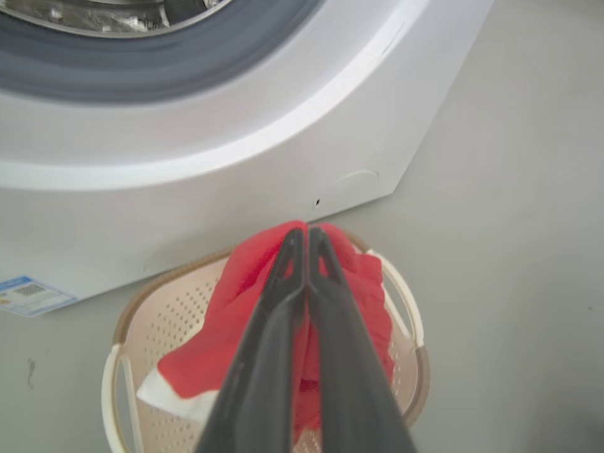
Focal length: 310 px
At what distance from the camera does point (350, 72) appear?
about 11.6 inches
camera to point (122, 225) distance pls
about 13.7 inches
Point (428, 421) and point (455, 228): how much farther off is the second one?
about 5.5 inches
